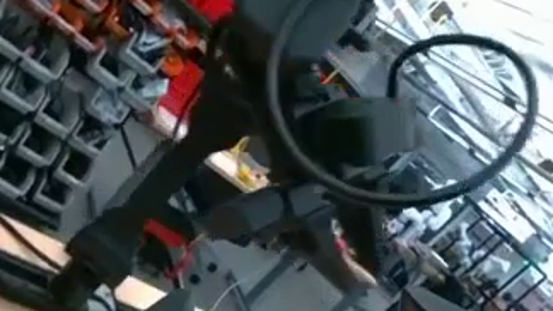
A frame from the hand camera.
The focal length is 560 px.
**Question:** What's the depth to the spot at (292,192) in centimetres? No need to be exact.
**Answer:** About 37 cm.

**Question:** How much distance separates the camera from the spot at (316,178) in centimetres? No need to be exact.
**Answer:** About 36 cm.

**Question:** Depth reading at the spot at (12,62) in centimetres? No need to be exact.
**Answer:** About 207 cm.

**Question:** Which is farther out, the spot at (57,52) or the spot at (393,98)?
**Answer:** The spot at (57,52).

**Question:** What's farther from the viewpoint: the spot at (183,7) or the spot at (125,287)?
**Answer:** The spot at (183,7).

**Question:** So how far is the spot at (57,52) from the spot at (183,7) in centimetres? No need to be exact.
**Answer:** About 54 cm.

